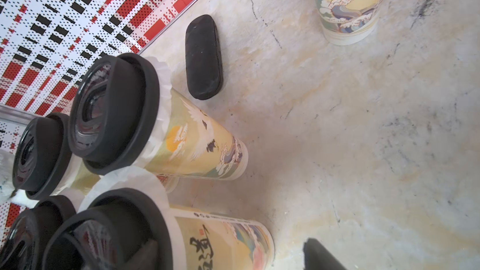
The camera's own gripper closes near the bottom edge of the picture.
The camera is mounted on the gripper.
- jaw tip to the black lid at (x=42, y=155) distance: 0.20 metres
